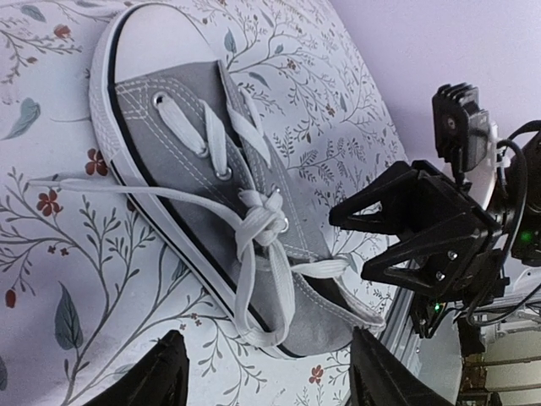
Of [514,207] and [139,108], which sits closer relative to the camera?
[139,108]

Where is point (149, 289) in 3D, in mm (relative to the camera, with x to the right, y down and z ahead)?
(-63, 48, 140)

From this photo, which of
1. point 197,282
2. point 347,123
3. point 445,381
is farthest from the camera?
point 445,381

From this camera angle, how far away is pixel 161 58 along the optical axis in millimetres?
129

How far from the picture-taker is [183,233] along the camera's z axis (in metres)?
0.14

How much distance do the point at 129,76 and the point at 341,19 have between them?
0.57 meters

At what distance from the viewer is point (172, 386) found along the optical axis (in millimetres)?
79

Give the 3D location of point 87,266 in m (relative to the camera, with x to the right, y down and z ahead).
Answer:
(-0.088, 0.033, 0.120)

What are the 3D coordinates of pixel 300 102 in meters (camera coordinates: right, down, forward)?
(0.034, -0.102, 0.293)

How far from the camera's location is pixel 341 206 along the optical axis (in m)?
0.21

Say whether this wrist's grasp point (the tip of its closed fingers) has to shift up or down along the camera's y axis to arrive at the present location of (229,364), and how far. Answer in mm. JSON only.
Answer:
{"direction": "down", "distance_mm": 52}

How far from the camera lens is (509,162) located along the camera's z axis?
19.1 centimetres

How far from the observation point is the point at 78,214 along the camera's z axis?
0.12 meters

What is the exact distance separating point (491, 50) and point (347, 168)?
1.405ft

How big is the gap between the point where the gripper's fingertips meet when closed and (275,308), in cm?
6.1

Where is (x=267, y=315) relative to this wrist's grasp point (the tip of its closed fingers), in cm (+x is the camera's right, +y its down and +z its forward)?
(-0.1, 1.4, 6.0)

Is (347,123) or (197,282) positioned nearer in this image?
(197,282)

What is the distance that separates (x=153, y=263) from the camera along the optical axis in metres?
0.15

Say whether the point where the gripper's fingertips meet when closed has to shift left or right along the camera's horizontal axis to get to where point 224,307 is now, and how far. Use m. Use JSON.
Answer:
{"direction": "left", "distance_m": 0.026}

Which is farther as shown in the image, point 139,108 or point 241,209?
point 241,209

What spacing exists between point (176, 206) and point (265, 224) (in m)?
0.04

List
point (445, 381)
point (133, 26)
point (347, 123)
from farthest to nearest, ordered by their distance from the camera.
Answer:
point (445, 381) > point (347, 123) > point (133, 26)

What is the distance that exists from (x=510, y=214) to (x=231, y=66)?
0.913 ft

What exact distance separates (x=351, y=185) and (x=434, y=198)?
0.14 meters

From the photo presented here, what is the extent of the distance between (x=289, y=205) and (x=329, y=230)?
0.13m

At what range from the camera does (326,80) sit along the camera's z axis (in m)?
0.36

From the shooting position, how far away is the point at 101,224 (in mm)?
131
